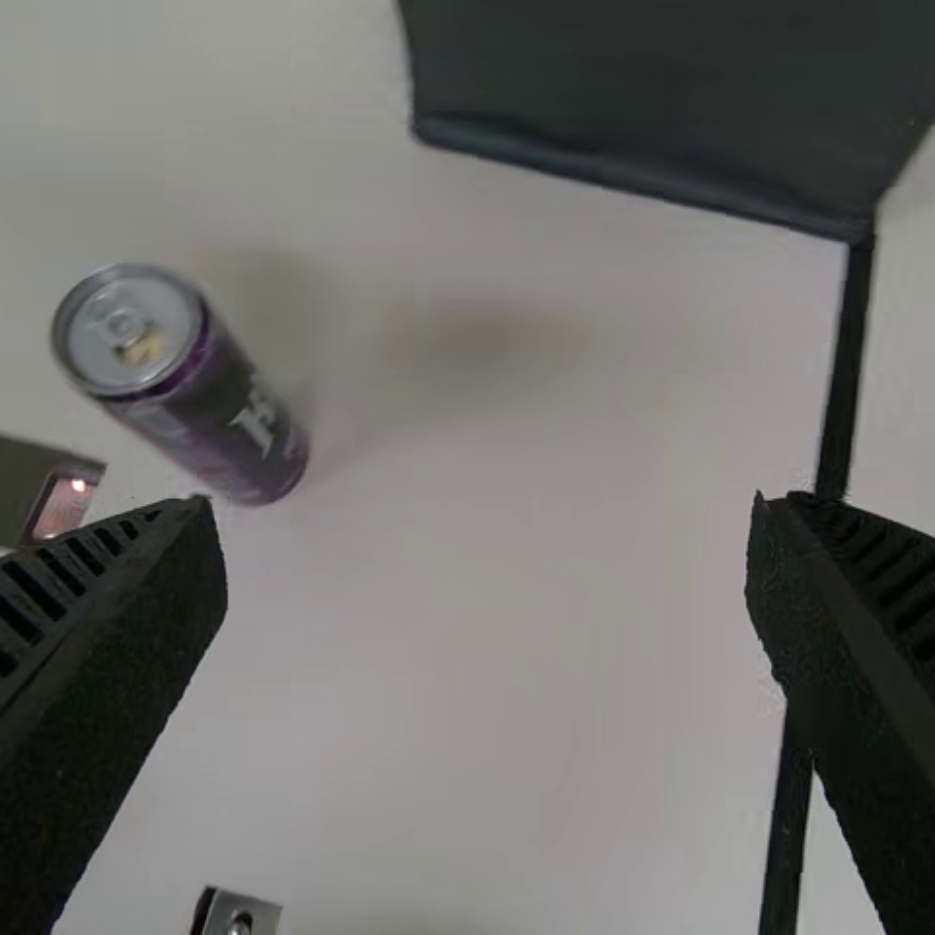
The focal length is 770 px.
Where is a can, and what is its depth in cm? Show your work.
Pixel: (189, 390)
Endpoints: (144, 437), (229, 330)
Span in pixels = √((229 - 144)² + (437 - 330)²) = 137 px
Real span ≈ 5.5 cm
Depth = focal length · real span / span in pixels = 770 · 5.5 / 137 = 30.9 cm
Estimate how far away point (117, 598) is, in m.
0.087
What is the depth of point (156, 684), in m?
0.093
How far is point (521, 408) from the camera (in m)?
0.438
